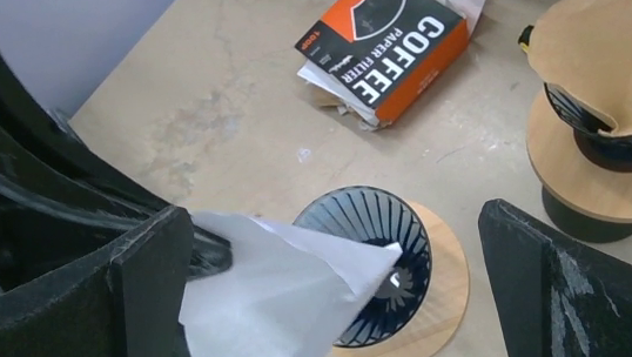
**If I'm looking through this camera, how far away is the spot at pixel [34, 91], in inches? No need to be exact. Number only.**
28

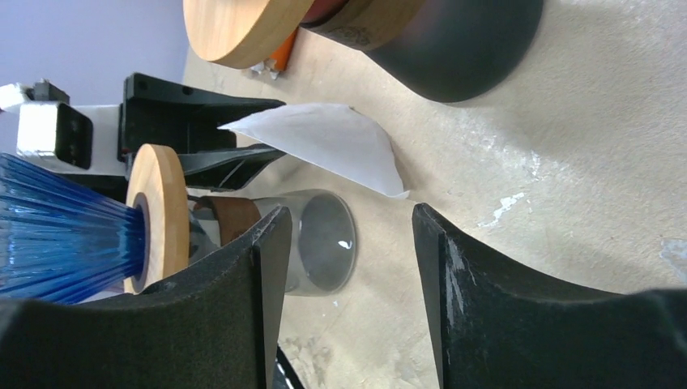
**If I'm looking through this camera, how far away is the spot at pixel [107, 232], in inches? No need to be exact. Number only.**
7

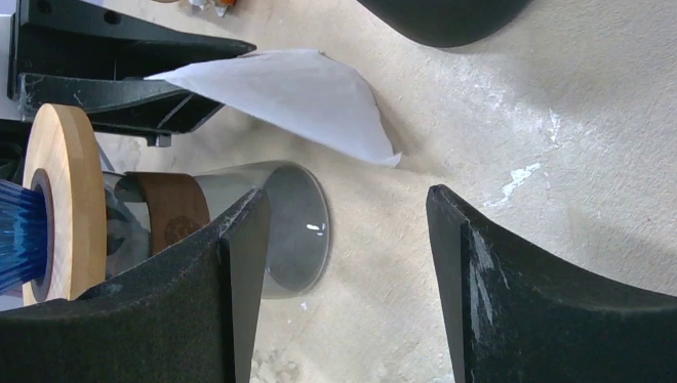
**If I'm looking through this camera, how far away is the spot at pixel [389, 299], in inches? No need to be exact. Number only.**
9

